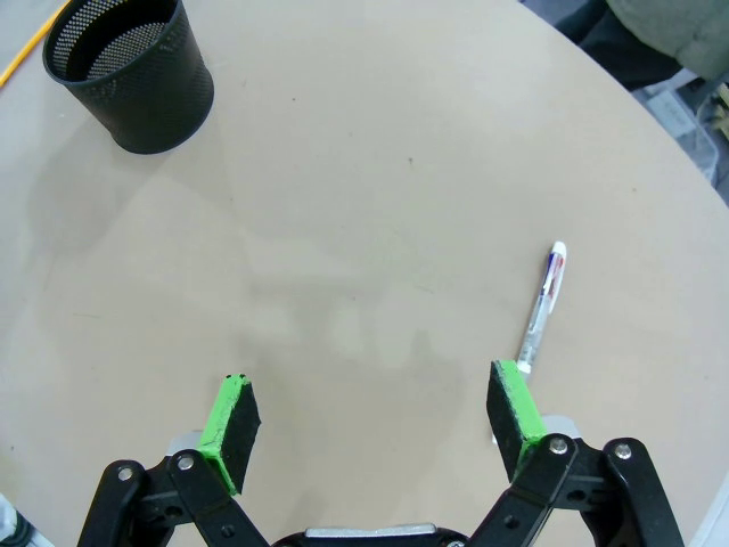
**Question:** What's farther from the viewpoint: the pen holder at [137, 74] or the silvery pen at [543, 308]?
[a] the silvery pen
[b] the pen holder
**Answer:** a

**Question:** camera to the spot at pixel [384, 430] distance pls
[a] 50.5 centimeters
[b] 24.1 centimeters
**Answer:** b

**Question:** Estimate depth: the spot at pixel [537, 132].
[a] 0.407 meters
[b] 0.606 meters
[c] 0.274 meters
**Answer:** c

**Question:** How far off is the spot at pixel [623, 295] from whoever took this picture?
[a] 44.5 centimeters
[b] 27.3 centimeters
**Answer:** b

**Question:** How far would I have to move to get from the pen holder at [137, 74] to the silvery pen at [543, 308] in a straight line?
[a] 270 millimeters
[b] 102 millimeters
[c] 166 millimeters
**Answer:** a

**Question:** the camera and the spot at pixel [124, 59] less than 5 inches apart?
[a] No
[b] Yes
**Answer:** a

